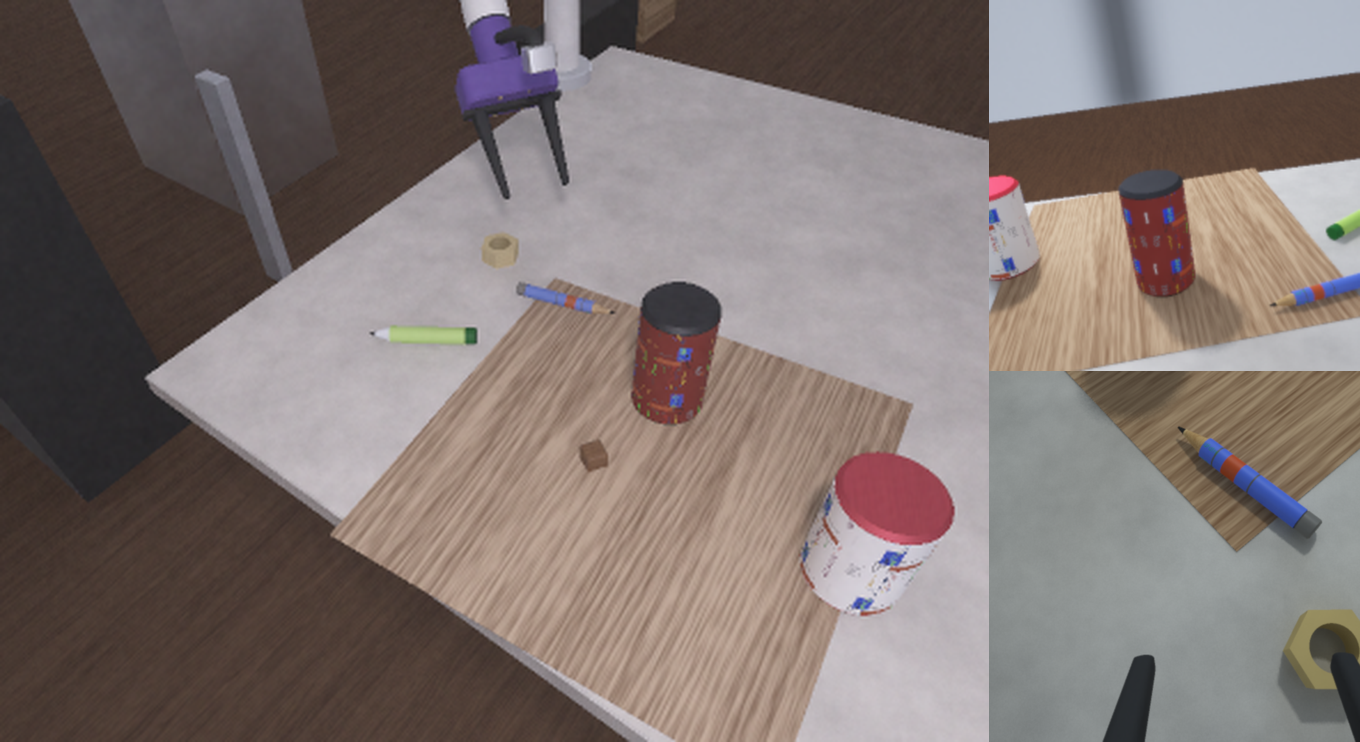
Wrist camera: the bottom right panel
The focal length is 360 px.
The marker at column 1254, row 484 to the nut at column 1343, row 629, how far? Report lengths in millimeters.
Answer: My estimate is 97mm.
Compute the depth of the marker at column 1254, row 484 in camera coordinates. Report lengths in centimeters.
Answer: It's about 21.1cm away.
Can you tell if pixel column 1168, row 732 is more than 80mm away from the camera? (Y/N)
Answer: Y
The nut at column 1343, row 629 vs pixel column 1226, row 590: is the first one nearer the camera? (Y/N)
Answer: Y
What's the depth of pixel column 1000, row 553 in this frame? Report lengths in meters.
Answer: 0.232m or so.
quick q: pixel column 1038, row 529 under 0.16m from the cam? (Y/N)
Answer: N
